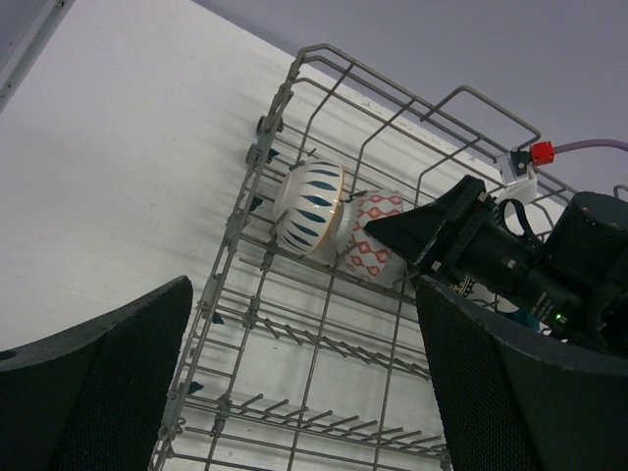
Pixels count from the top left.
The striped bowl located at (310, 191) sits 251 millimeters from the gripper's fingertips.
